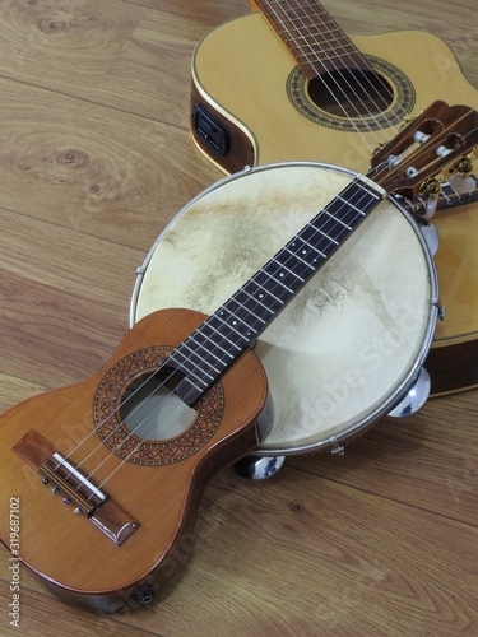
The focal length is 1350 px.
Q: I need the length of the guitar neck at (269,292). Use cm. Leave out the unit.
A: 23
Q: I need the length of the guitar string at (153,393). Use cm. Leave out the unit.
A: 31
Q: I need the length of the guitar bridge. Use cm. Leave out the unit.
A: 11
